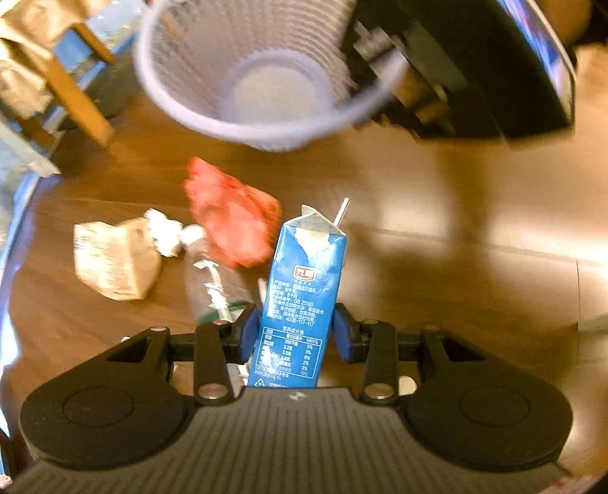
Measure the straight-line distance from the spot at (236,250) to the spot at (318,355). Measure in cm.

15.8 centimetres

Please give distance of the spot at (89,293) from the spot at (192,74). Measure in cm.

36.5 centimetres

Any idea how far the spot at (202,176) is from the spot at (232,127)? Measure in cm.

13.0 centimetres

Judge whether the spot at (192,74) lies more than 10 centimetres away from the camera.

yep

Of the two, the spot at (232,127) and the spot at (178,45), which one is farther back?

the spot at (178,45)

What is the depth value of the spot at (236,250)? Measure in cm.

27.3 centimetres

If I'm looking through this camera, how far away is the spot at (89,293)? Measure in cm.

37.0 centimetres

